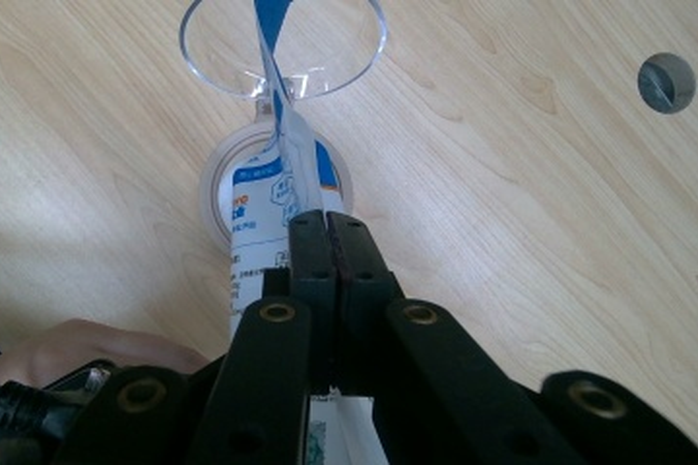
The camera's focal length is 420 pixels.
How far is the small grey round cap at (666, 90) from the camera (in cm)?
33.6
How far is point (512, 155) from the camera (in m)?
0.323
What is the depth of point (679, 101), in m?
0.336
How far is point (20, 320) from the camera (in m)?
0.292
